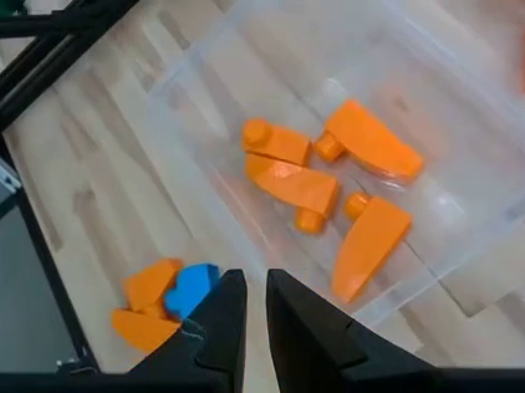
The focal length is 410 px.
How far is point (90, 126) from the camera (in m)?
0.563
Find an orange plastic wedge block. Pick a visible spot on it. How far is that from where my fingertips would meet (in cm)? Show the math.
Where the fingertips would meet: at (264, 290), depth ≈ 10.9 cm
Orange plastic wedge block: at (382, 223), depth ≈ 35.8 cm
Ahead = object depth − fingertip depth = 35.8 − 10.9 = 24.9 cm
Right of the fingertips ≈ 12.9 cm
Down from the fingertips ≈ -1.7 cm
Distance = √(ahead² + right² + down²) = √(24.9² + 12.9² + (-1.7)²) = 28.1 cm
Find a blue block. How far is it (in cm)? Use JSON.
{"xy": [197, 277], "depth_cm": 42.0}
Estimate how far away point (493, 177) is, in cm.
36.2
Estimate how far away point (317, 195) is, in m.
0.383
